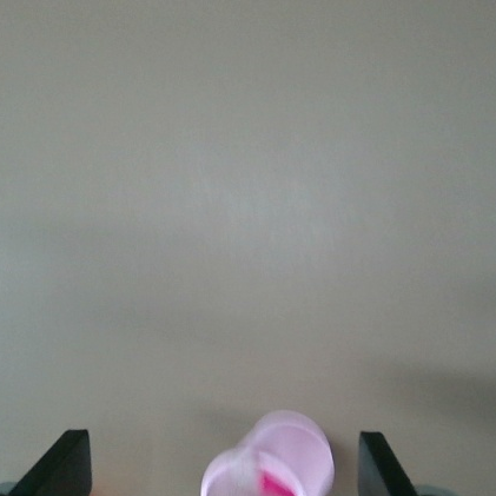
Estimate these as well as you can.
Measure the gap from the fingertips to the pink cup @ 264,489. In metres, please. 0.275
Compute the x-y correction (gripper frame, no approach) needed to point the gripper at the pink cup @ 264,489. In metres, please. right by 0.020 / down by 0.141
